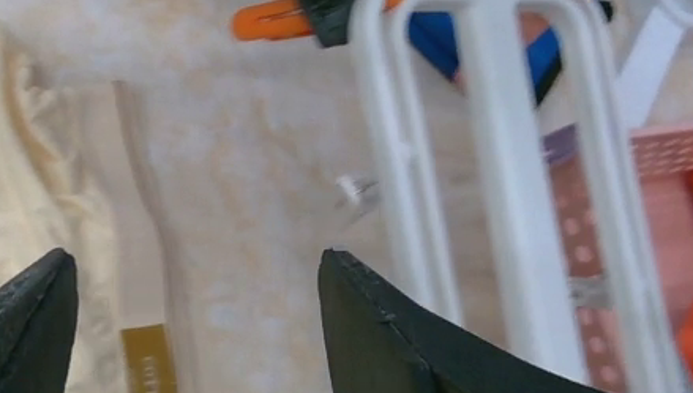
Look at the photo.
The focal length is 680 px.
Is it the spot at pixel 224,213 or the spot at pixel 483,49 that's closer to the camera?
The spot at pixel 483,49.
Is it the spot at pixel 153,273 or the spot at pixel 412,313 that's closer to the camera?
The spot at pixel 412,313.
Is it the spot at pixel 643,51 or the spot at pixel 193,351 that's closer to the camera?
The spot at pixel 193,351.
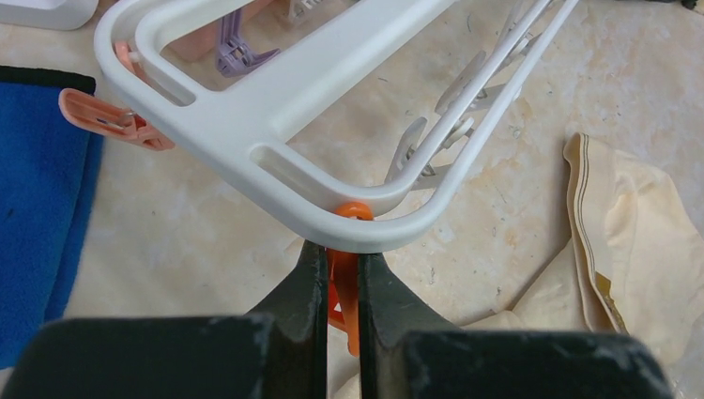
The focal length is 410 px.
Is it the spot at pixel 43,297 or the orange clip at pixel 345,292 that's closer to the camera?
The orange clip at pixel 345,292.
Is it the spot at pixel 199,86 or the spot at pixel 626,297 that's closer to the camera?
The spot at pixel 199,86.
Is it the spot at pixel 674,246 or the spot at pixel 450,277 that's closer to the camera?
The spot at pixel 450,277.
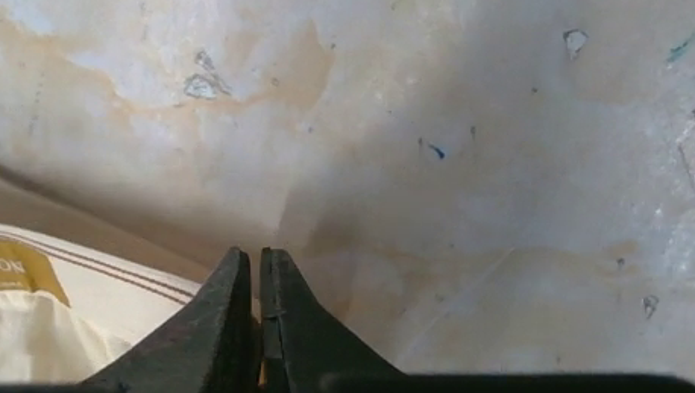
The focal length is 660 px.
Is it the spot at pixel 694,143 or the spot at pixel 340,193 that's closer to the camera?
The spot at pixel 694,143.
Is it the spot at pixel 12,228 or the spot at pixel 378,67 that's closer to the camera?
The spot at pixel 378,67.
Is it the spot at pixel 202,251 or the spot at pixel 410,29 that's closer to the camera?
The spot at pixel 410,29.
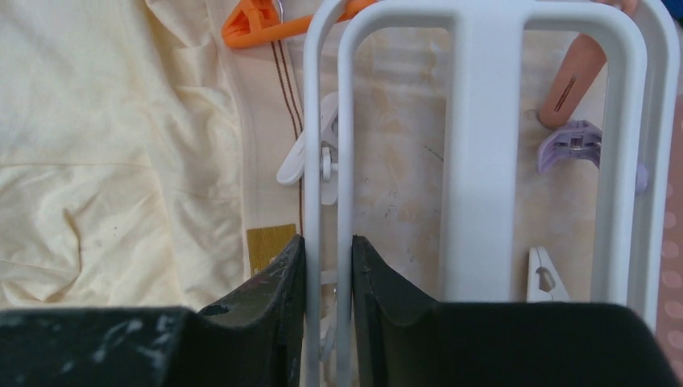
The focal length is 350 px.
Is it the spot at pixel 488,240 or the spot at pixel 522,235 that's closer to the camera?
The spot at pixel 488,240.
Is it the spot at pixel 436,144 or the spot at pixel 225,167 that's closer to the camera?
The spot at pixel 225,167.
